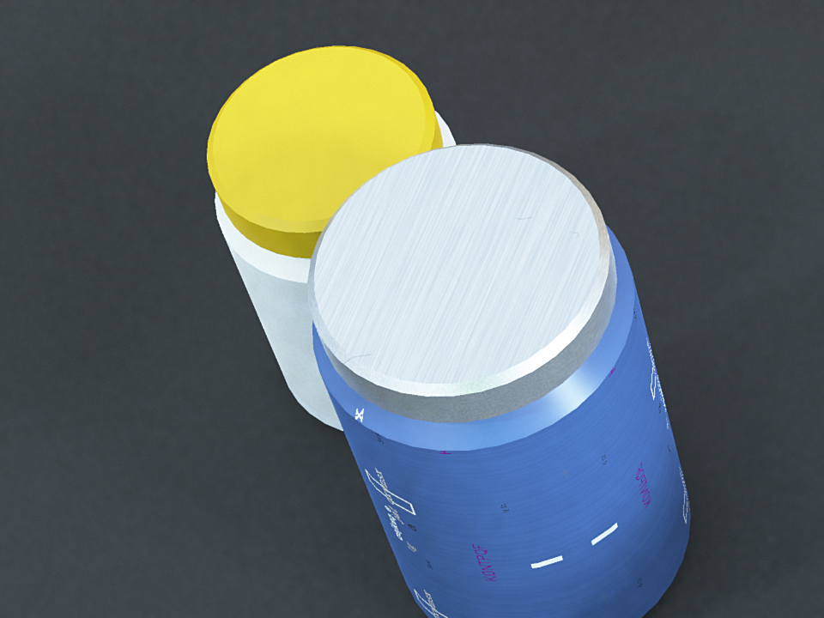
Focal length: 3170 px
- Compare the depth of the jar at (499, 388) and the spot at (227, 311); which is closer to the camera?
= jar at (499, 388)
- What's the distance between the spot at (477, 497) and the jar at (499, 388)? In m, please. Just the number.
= 0.040
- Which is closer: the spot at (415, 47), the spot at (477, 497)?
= spot at (477, 497)
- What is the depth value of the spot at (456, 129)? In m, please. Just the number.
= 0.899
